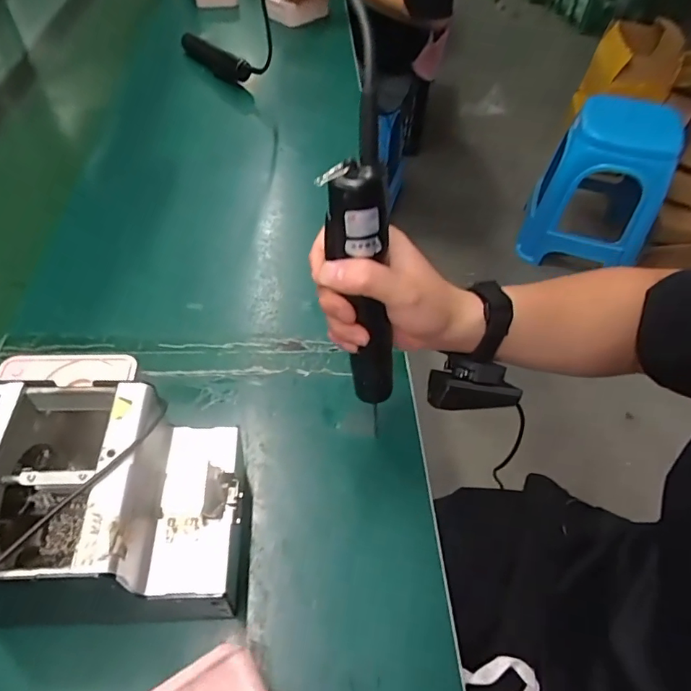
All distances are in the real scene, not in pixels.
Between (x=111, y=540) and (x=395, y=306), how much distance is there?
0.221 metres

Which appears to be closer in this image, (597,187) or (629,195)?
(629,195)

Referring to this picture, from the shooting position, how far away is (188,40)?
0.906 meters

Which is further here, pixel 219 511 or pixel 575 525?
pixel 575 525

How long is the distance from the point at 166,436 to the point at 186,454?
22mm

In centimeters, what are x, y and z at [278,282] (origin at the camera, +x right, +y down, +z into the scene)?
(-8.4, -7.9, 60.7)

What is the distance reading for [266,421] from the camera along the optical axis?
0.487 meters

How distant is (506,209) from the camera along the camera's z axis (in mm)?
1879

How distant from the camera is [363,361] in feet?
1.259

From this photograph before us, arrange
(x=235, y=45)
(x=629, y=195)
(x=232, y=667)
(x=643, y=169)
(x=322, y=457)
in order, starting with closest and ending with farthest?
(x=232, y=667) → (x=322, y=457) → (x=235, y=45) → (x=643, y=169) → (x=629, y=195)

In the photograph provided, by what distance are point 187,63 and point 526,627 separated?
3.344 feet

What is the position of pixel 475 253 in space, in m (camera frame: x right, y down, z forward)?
(0.453, -0.323, 1.714)

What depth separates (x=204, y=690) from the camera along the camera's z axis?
282mm

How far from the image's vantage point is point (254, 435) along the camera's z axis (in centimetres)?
47.9

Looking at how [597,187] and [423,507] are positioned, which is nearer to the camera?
[423,507]

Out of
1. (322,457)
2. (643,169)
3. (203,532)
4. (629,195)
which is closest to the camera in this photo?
(203,532)

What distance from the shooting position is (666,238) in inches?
65.63

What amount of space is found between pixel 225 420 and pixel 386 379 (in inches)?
7.23

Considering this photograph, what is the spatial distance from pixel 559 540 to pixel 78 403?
18.09 inches

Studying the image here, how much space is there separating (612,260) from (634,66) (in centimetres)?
74.2

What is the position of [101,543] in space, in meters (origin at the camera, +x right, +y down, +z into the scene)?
(-0.137, 0.111, 0.274)

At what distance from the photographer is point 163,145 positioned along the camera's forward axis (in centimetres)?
91.6

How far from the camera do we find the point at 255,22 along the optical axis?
3.490 ft
